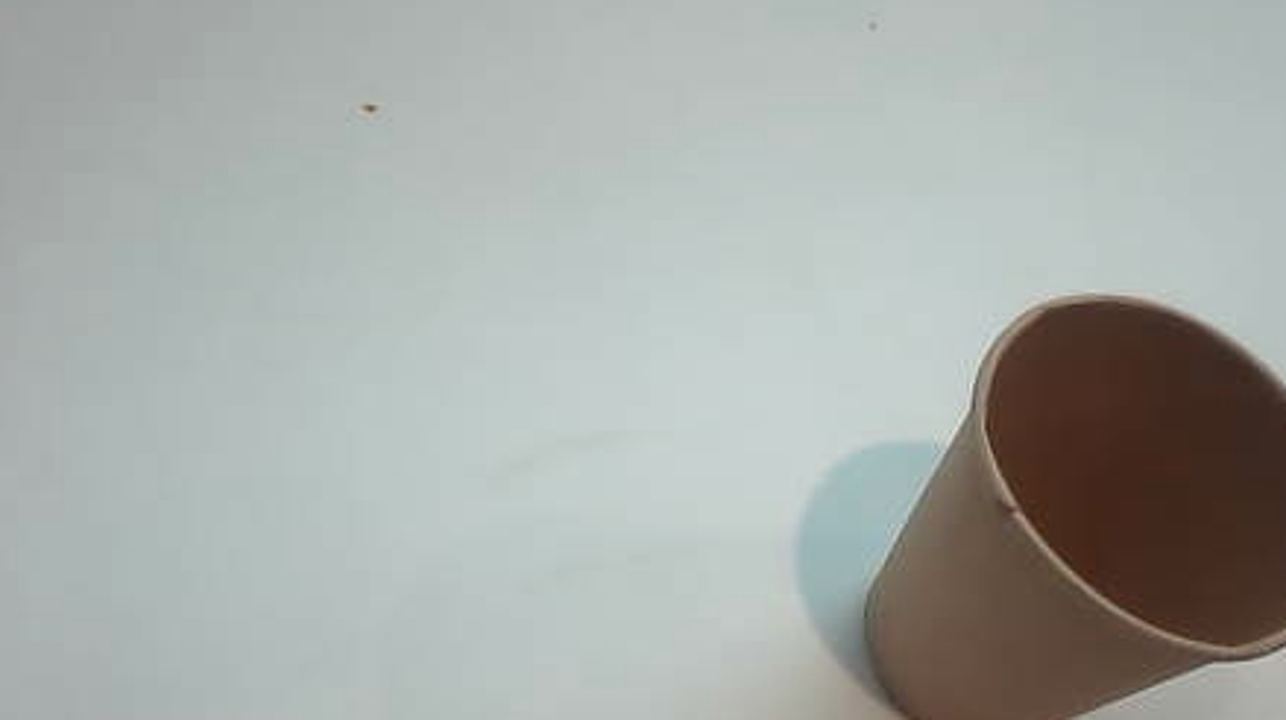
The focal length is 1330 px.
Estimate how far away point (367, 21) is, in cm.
37.7
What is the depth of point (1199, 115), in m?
0.45
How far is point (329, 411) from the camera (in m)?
0.31
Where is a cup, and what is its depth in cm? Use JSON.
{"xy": [1126, 522], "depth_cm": 30.1}
